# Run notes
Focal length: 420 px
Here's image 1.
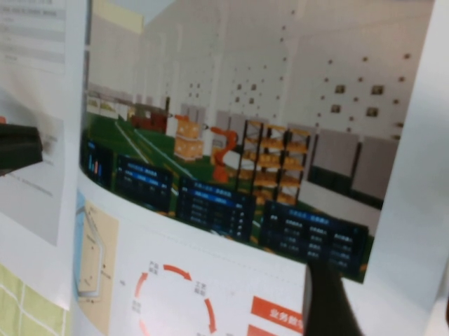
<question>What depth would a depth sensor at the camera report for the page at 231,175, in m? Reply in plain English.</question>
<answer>The camera is 0.148 metres from the page at 231,175.</answer>
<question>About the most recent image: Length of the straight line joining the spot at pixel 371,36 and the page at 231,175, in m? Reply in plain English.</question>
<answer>approx 0.062 metres</answer>
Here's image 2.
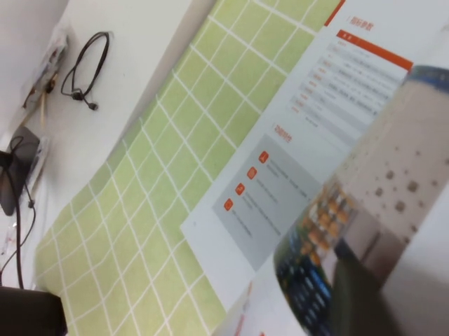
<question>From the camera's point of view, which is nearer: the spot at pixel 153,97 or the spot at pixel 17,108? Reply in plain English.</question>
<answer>Going with the spot at pixel 153,97.</answer>
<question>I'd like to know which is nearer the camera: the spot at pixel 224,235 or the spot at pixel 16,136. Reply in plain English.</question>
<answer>The spot at pixel 224,235 is closest.</answer>
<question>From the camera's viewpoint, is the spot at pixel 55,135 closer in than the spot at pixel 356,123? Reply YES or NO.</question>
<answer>NO</answer>
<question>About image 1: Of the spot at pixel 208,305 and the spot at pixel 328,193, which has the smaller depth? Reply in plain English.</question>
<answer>The spot at pixel 328,193, it seems.</answer>
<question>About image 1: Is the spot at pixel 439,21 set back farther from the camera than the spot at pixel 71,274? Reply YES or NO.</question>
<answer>NO</answer>
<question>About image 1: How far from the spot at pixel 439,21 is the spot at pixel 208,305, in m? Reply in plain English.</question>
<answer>They're about 0.120 metres apart.</answer>
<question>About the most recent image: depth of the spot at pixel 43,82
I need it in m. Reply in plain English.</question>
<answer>It's 0.973 metres away.</answer>
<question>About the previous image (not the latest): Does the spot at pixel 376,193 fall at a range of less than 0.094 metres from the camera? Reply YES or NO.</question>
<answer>NO</answer>
